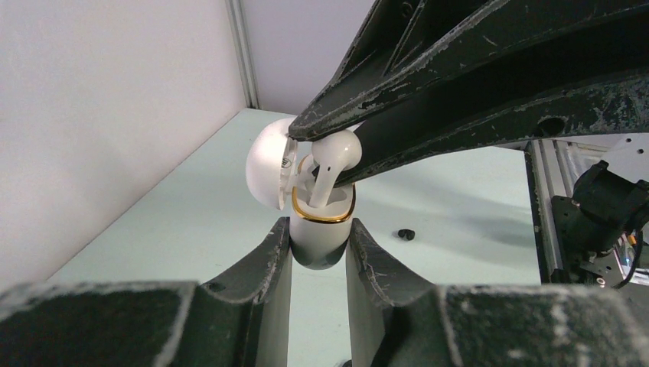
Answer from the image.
Ranking point (x=62, y=245) and point (x=372, y=86) by depth, the farther comes out as point (x=62, y=245).
Comparing point (x=454, y=116) and point (x=604, y=170), the more distant object is point (x=604, y=170).
From the lens, point (x=535, y=200) is about 0.605 metres away.
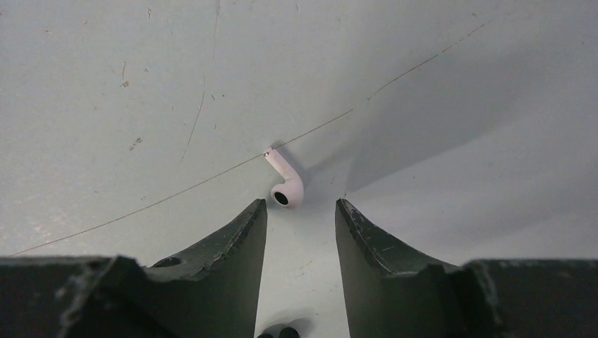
Ranking point (x=216, y=292) and point (x=139, y=198) by depth, the farther comes out as point (x=139, y=198).
Comparing point (x=422, y=87) and point (x=138, y=32), the more distant object is point (x=422, y=87).
From the lens, point (x=455, y=133) is about 0.154 metres away.
